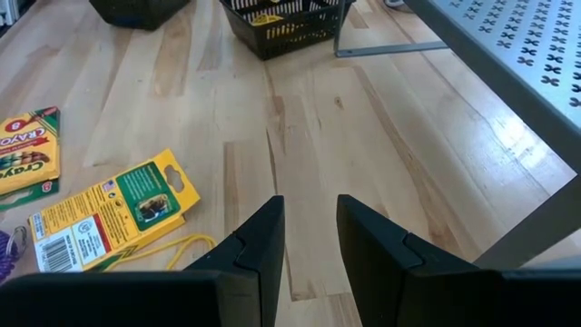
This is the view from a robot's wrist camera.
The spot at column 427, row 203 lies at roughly 9.6 inches from the camera.
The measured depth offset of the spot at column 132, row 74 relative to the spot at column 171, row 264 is 6.1 inches.
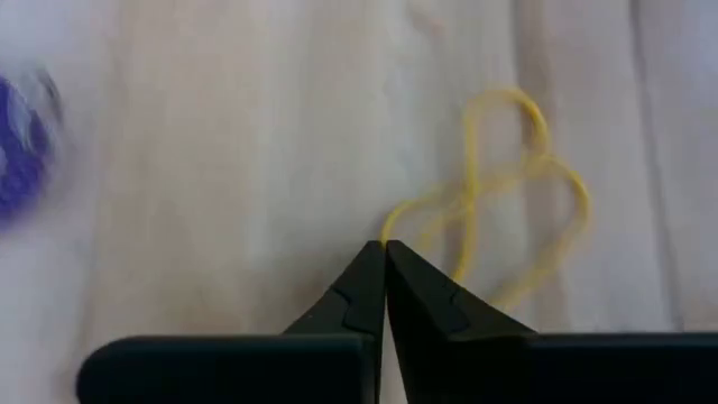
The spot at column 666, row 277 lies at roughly 4.4 inches from the camera.
